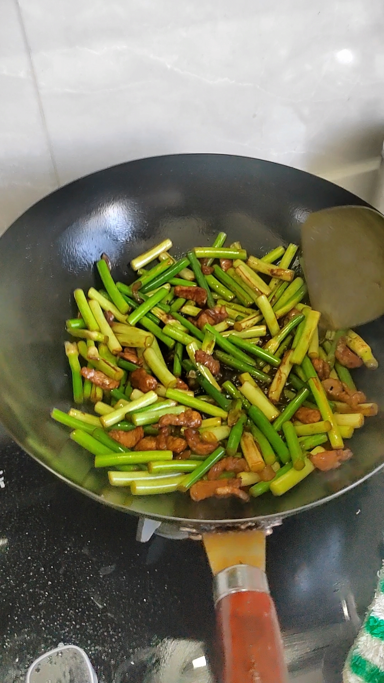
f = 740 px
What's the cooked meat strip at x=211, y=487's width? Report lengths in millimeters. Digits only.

12

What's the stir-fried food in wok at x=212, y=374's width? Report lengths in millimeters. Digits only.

252

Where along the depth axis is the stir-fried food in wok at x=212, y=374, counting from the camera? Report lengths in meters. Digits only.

0.598

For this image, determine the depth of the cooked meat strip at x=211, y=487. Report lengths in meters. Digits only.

0.517

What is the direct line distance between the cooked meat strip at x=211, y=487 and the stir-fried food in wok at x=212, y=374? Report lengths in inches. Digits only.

4.4

